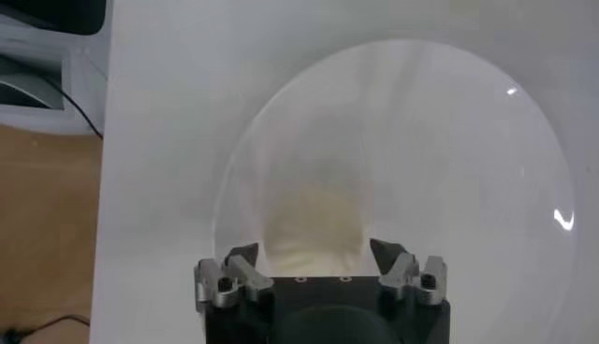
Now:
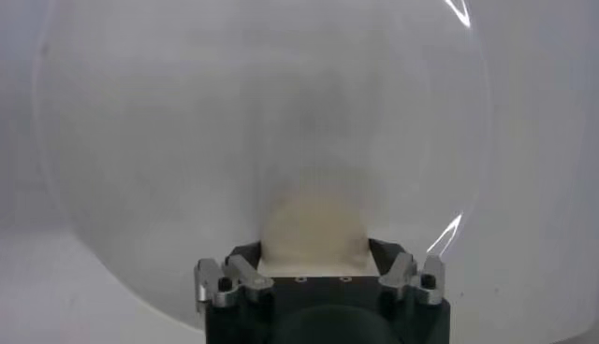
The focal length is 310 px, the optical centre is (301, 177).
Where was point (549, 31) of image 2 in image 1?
out of view
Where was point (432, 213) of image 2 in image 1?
[503, 329]
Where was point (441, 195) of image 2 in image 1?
[513, 315]
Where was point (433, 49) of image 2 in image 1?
[526, 189]
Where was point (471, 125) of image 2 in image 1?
[552, 259]
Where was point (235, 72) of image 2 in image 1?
[357, 192]
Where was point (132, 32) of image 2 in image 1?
[288, 156]
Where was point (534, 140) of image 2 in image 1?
out of view
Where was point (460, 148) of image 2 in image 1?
[538, 277]
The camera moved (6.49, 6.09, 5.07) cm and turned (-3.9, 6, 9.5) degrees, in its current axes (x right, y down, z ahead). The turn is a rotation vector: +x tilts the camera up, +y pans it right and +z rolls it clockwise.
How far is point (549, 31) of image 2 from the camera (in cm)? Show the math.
Match in image 1: out of view, so can't triangulate
Depth ~ 29.0 cm
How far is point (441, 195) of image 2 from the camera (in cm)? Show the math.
Match in image 1: (513, 315)
Lens distortion: small
Without the rotation = (513, 315) rotated by (3.9, -6, -9.5) degrees = (480, 252)
Disparity in y = 252 - 195 = 57 px
Pixels from centre = 252 - 177 = 75 px
Depth = (focal length * move down - pixels from centre * move ahead) / disparity = (310 * 6.09 - 75 * 5.07) / 57 = (1887.9 - 380.25) / 57 = 1507.65 / 57 = 26.5 cm
